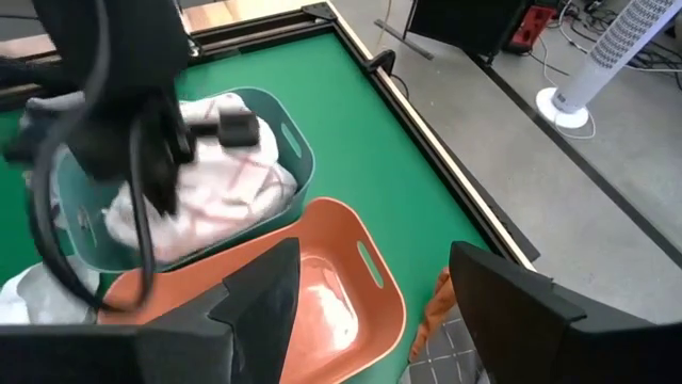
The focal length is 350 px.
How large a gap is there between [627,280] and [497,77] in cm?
129.3

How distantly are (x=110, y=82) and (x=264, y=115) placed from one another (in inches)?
12.86

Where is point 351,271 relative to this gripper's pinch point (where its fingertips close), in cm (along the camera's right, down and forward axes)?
(-0.4, 8.4, 35.2)

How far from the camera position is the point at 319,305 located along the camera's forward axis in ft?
1.526

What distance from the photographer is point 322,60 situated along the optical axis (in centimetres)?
71.0

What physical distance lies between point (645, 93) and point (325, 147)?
8.447 ft

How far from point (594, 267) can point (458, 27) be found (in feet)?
4.866

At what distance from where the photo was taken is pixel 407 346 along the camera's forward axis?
453 millimetres

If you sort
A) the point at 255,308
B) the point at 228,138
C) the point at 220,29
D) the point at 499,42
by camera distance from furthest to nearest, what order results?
the point at 499,42, the point at 220,29, the point at 228,138, the point at 255,308

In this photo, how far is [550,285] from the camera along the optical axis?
73 mm

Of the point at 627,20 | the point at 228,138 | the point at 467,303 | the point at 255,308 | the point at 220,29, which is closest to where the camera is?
the point at 255,308

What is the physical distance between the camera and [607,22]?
255.7cm

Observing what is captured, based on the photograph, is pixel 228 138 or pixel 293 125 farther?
pixel 293 125

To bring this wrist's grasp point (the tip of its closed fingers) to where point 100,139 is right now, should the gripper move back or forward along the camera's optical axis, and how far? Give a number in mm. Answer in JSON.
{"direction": "forward", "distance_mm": 116}

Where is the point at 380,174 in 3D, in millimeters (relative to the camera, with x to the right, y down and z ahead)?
(59, -34, 584)

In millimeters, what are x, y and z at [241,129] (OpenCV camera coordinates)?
(-88, -55, 291)

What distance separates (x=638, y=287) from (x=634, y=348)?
6.379 feet

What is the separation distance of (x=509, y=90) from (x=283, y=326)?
231.9cm

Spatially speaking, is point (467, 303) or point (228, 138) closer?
point (467, 303)

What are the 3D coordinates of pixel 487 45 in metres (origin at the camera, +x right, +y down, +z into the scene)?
(0.862, -0.908, 2.091)

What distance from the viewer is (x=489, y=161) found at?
1763 millimetres

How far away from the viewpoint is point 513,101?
2.016 m

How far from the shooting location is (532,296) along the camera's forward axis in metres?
0.068

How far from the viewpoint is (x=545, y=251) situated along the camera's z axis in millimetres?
1529

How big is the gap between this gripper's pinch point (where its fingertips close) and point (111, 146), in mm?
214

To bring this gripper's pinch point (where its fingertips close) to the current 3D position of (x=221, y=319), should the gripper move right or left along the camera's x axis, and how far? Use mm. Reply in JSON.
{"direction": "left", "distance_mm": 32}

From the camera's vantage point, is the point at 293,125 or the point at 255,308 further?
the point at 293,125
